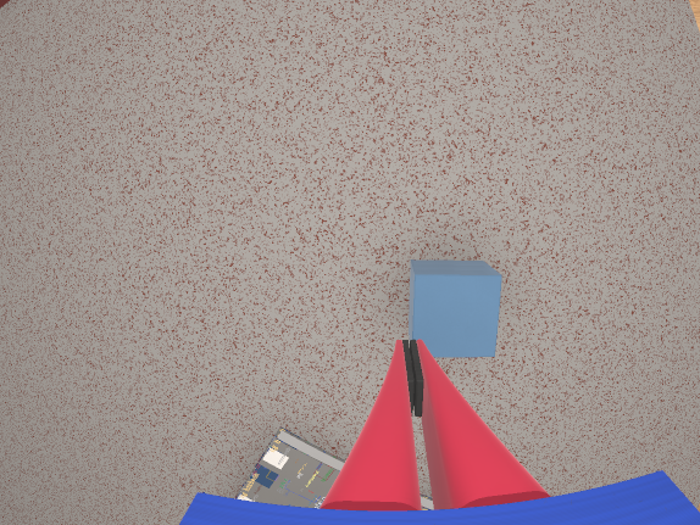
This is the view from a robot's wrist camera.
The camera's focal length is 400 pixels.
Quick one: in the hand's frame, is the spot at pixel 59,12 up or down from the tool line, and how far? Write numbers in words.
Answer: Eight inches up.
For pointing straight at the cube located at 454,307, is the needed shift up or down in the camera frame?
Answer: Up.
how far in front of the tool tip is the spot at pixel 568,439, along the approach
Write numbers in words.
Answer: Two inches.
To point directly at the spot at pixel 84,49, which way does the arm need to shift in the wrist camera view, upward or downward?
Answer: Up.
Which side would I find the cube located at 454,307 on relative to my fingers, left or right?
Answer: Right.
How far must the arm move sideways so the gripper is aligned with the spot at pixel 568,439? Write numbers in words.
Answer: Four inches right.
